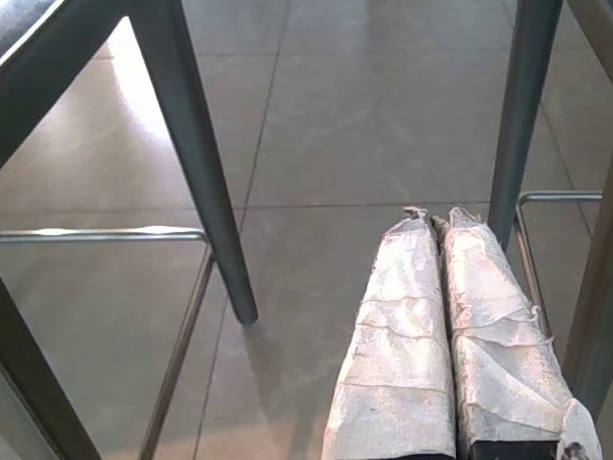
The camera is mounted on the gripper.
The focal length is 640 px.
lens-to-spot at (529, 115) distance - 30.2in
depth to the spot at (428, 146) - 50.4in
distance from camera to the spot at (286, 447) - 31.8in
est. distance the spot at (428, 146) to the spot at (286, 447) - 27.8in
